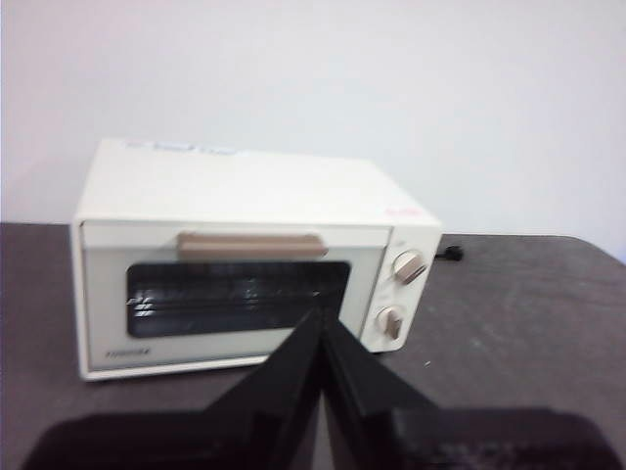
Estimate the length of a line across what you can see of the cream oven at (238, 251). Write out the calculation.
Actual span ≈ 35.7 cm
Edges: (74, 261), (438, 240)
Apparent span = √((438 - 74)² + (261 - 240)²) = 365 px
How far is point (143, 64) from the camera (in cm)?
66.5
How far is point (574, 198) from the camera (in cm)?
106.8
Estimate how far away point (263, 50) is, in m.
0.702
